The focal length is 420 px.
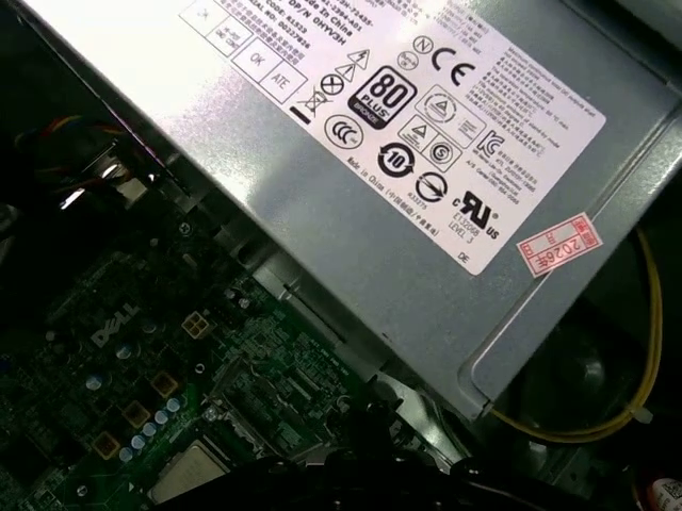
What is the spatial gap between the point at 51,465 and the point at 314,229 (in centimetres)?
20.4

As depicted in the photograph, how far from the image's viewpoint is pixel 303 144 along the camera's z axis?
0.079 metres

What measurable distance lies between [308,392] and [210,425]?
49 mm

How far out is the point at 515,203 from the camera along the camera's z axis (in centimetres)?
7.8

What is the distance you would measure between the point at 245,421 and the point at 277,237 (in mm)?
154

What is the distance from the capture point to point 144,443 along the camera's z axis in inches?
7.54

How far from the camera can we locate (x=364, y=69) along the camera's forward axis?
0.269ft

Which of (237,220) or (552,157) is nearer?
(552,157)

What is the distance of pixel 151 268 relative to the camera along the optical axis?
21.5 centimetres

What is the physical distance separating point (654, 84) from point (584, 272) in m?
0.042

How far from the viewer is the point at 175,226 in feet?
0.720

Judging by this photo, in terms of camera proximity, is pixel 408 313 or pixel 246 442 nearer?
pixel 408 313

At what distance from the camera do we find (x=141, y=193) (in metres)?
0.194

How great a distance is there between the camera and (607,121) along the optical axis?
3.22 inches

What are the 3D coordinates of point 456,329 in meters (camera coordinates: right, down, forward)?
(0.020, 0.012, 0.073)

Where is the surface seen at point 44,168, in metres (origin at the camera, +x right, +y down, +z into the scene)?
(-0.114, -0.036, 0.161)

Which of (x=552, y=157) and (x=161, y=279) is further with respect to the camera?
(x=161, y=279)

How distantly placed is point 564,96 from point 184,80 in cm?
7.4

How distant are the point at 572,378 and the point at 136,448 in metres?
0.222

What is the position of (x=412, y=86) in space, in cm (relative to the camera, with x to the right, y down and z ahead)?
(1.4, -3.4, 8.2)

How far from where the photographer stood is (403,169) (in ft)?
0.257
